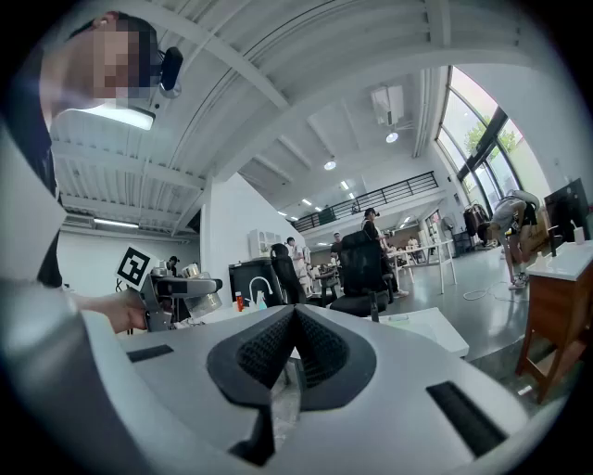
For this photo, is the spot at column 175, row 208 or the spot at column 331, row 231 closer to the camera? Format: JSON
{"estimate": "spot at column 175, row 208"}
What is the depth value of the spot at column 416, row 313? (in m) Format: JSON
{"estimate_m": 0.56}
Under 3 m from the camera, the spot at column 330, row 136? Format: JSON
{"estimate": false}
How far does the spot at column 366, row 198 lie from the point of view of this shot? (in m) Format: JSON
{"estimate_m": 6.18}
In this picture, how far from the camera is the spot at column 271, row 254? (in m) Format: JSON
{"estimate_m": 1.54}
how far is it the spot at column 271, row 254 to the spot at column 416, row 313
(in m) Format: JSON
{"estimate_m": 1.37}
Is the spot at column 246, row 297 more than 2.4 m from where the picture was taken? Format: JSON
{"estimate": false}
